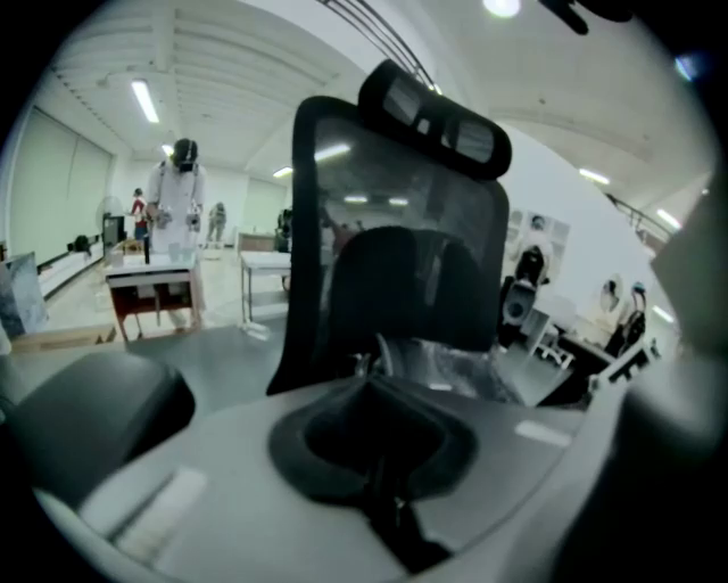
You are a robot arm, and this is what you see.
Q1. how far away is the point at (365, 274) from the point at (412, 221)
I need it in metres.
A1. 0.124 m

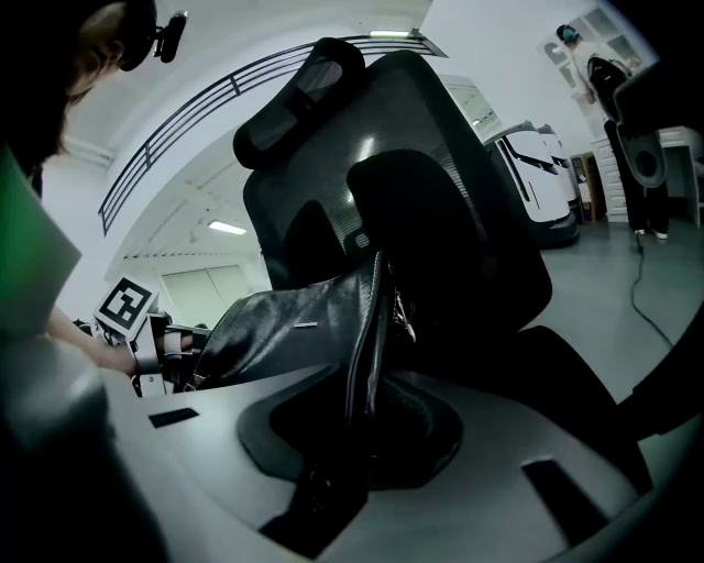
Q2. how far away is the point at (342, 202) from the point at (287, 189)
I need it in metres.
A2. 0.155 m

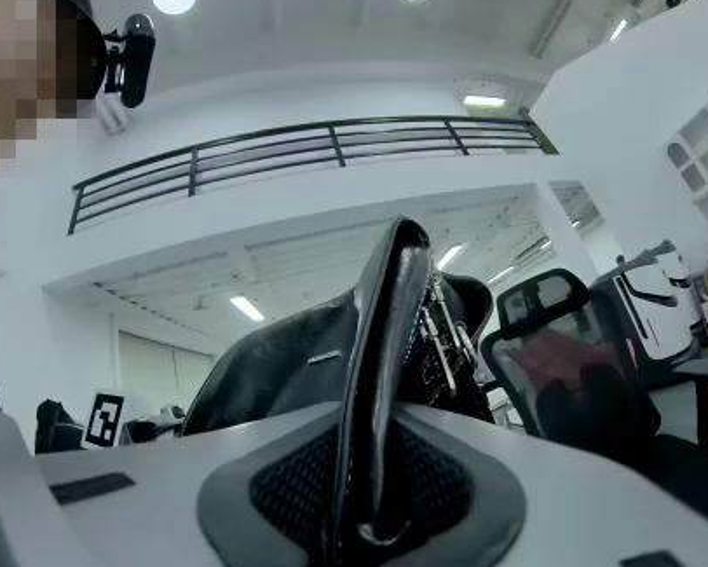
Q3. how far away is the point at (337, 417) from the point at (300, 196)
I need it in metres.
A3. 2.235 m

